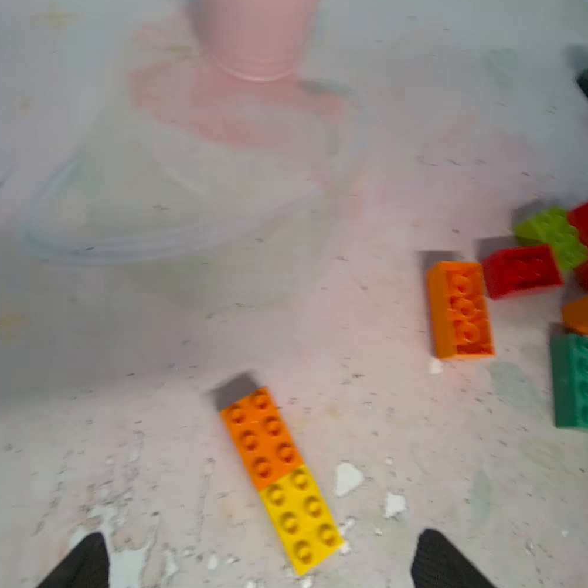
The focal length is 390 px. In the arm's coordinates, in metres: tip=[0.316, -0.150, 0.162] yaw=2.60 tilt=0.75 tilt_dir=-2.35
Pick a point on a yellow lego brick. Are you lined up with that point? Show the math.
Yellow lego brick: at (302, 520)
Going straight down, the gripper lands at: (207, 468)
Error right in the image ~ 0.054 m
Error up in the image ~ -0.025 m
Image right, in the arm's axes = (cos(yaw), sin(yaw)) = (cos(2.60), sin(2.60)) = (-0.857, 0.516)
Image up, in the arm's axes = (-sin(yaw), cos(yaw)) = (-0.516, -0.857)
Move = error right * image right + error up * image up = 0.054 * (-0.857, 0.516) + (-0.025) * (-0.516, -0.857) = (-0.033, 0.049) m
Goal = tip + move = (0.316, -0.150) + (-0.033, 0.049) = (0.283, -0.101) m
Length of the move = sqrt((-0.033)**2 + 0.049**2) = 0.059 m
Lined up (within 0.02 m)? 0.059 >= 0.02, so no
